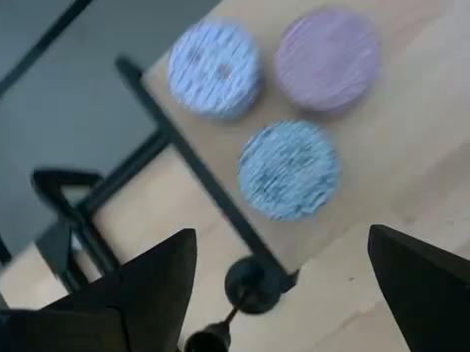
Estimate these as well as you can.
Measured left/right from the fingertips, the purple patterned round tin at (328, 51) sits 4 centimetres to the right.
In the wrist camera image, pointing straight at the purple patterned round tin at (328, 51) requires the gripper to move up.
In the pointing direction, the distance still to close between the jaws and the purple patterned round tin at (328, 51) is 11 centimetres.
